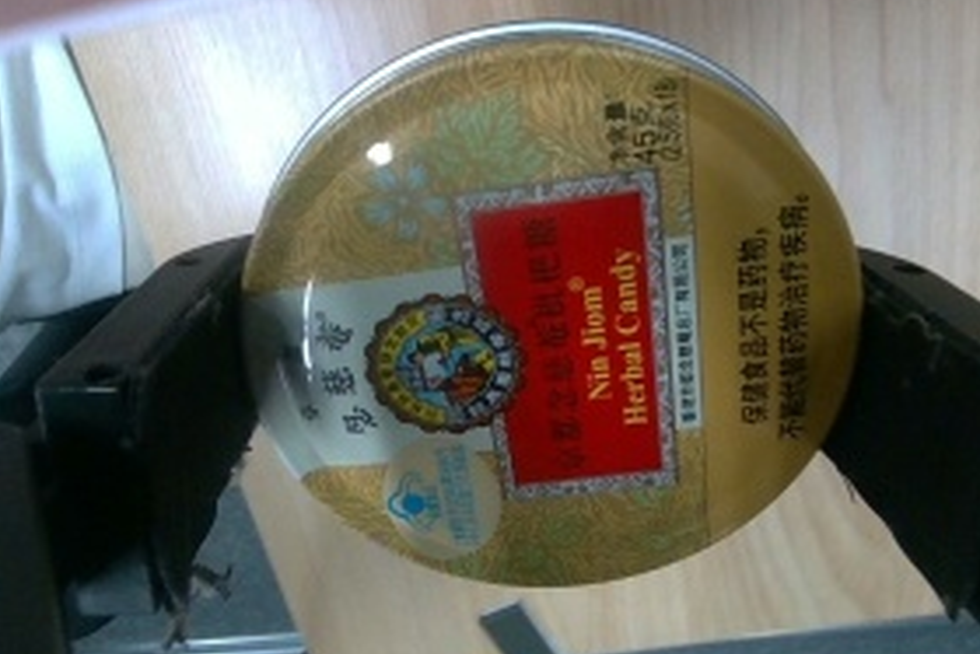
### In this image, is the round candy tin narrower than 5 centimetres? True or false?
False

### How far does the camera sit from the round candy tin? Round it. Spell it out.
Eight centimetres

